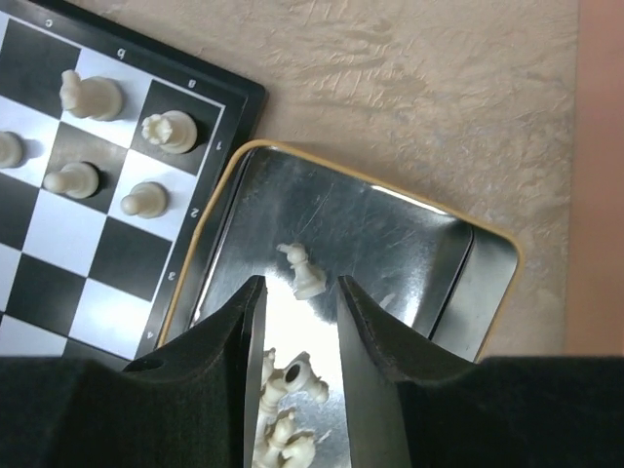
<question>Tell me the gap between the fingertips and the white pawn at [74, 182]. Reply in plain English.</question>
<answer>It measures 107mm.</answer>
<question>Along the approach direction, how far must the gripper still advance to reach the board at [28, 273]? Reply in plain English.</question>
<answer>About 28mm, forward only.</answer>
<question>From where this photo was taken, how far away is the metal tray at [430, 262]? Reply in plain English.</question>
<answer>Roughly 205mm from the viewpoint.</answer>
<question>How far should you strafe to line up with the metal tray? Reply in plain English.</question>
<answer>62mm right, approximately.</answer>
<question>How much do the fingers need to go left or right to get in line with the board? Reply in plain English.</question>
<answer>126mm left, roughly.</answer>
